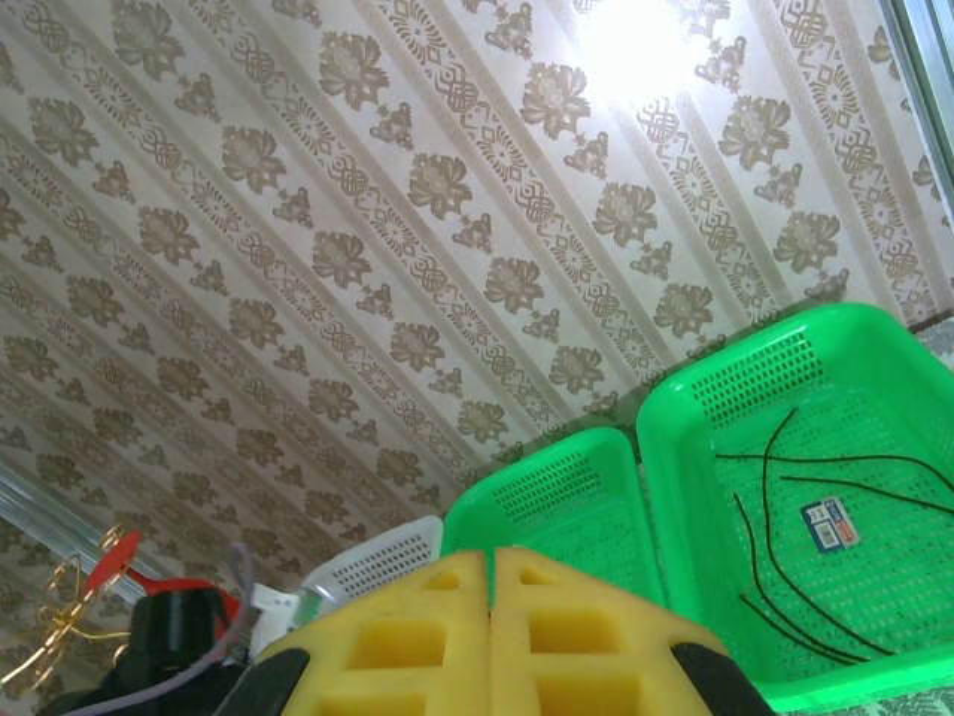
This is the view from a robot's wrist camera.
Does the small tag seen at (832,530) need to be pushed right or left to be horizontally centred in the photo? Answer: Left
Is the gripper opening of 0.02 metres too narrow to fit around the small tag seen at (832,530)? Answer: Yes
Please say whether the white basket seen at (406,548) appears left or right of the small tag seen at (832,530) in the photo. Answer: Left
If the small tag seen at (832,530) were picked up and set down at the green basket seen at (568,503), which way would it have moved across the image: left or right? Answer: Left
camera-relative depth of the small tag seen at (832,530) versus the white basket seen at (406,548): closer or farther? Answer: Closer
